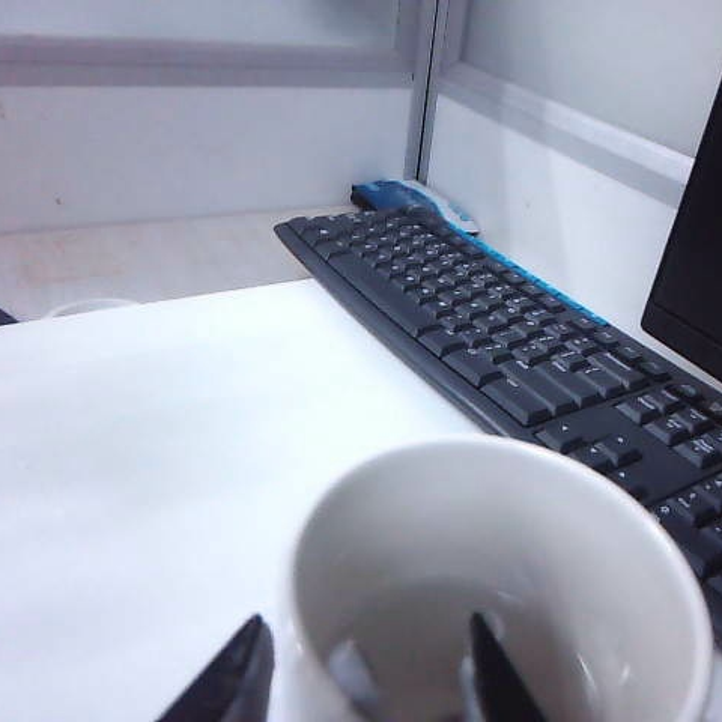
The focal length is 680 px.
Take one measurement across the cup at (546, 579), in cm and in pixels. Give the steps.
Actual size ≈ 8.1 cm
Edges: (289, 579), (694, 579)
Size in the image = 694 − 289 = 405 px
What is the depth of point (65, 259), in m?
0.553
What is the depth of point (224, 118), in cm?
62.3
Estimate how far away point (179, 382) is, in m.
0.373
